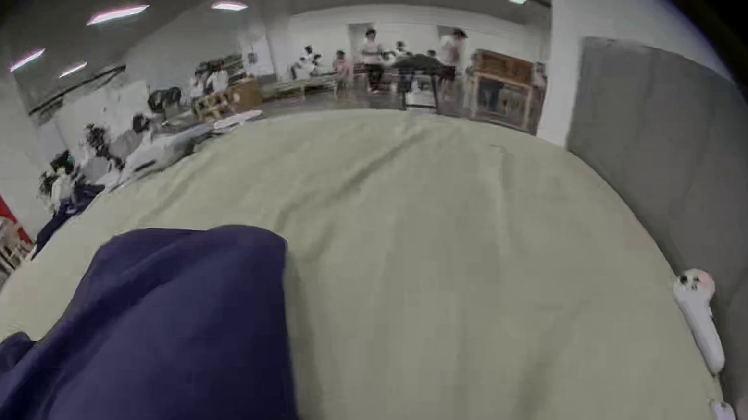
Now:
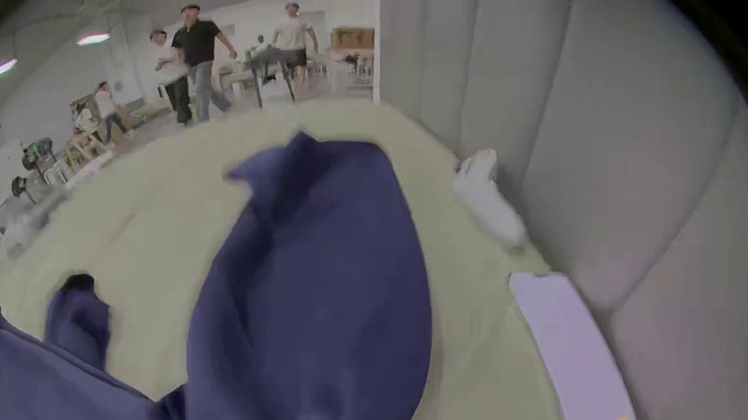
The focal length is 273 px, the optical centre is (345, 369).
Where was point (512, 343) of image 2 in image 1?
out of view
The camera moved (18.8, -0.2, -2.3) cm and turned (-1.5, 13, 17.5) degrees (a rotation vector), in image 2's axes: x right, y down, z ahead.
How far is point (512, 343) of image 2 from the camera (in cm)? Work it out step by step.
Match in image 1: out of view, so can't triangulate
Depth by eye ≈ 15.8 cm
